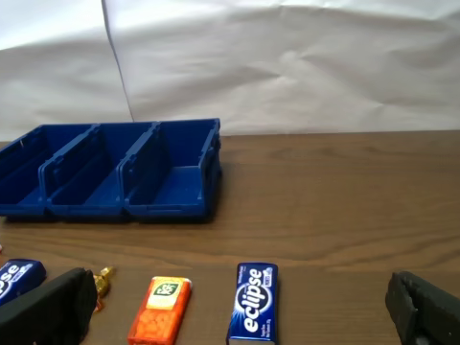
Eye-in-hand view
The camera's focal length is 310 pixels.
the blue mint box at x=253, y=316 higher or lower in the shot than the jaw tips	lower
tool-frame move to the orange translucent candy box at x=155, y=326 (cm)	7.4 to the left, then 15.5 down, then 9.1 forward
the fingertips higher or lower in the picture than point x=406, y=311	higher
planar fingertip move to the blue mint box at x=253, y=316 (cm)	0.5 to the right, then 13.4 down
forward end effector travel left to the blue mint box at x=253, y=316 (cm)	8.6
